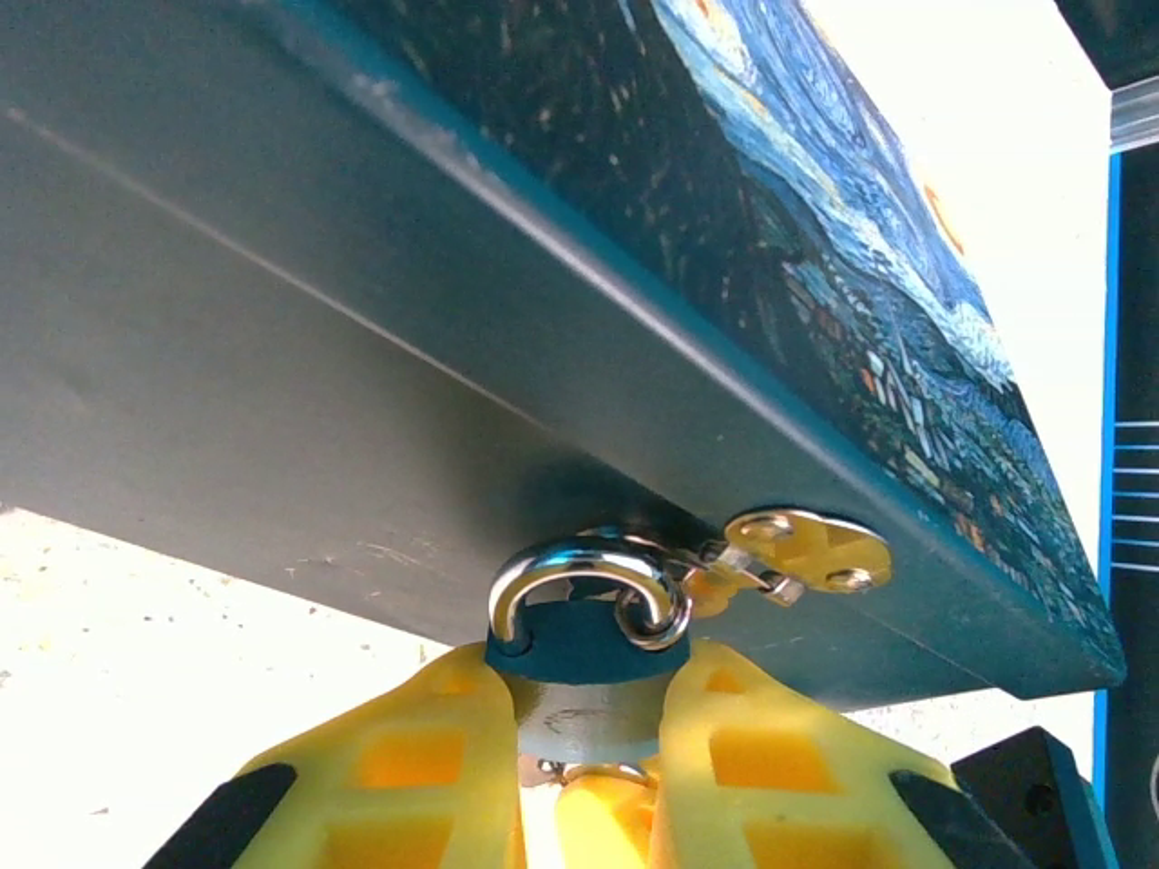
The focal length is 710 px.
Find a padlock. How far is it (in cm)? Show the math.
Pixel: (585, 665)
Endpoints: (488, 650), (689, 650)
Size in pixels = 689 - 488 = 201 px
True size ~ 2.5 cm
Depth = focal length * true size / size in pixels = 710 * 2.5 / 201 = 8.8 cm
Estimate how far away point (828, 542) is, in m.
0.07
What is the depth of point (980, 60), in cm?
38.6
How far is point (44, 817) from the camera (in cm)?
12.0
